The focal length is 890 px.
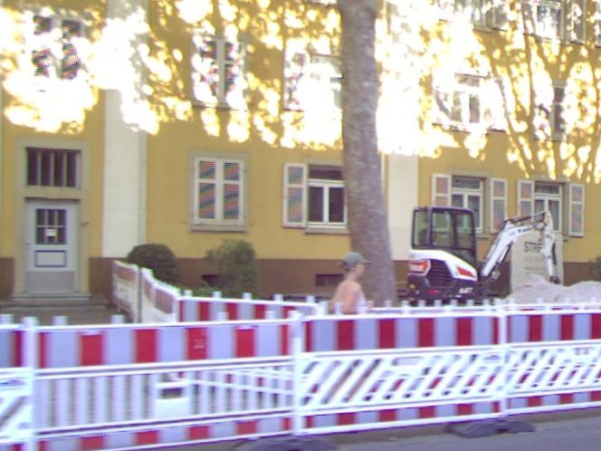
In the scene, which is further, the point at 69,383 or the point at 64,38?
the point at 64,38

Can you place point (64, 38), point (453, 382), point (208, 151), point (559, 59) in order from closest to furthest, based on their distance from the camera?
point (453, 382) < point (64, 38) < point (208, 151) < point (559, 59)

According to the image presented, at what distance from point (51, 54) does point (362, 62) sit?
37.9ft

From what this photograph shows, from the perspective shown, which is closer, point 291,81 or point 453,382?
point 453,382

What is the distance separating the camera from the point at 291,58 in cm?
2350

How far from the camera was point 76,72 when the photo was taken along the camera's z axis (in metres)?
21.3

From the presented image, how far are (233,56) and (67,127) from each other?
4.46m

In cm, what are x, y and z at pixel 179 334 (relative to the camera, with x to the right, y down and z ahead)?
(-92, 82, 709)

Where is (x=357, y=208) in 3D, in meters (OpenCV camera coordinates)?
(0.75, -0.20, 11.44)

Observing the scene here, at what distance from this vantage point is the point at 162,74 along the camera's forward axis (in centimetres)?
2228

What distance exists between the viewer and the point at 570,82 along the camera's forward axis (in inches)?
1077

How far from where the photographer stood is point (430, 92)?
82.4ft

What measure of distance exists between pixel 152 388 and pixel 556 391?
396 centimetres

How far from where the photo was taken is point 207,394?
23.4ft

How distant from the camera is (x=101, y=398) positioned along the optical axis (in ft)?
22.3

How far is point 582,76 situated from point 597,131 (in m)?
1.77

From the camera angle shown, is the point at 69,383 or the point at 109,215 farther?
the point at 109,215

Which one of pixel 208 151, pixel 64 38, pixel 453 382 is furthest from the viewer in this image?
pixel 208 151

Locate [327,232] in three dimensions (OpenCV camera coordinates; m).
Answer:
(0.75, 0.18, 23.83)

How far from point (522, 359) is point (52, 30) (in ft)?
47.9

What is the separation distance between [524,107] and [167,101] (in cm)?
1086

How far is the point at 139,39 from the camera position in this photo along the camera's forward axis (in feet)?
72.1

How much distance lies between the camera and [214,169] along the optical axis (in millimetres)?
22634
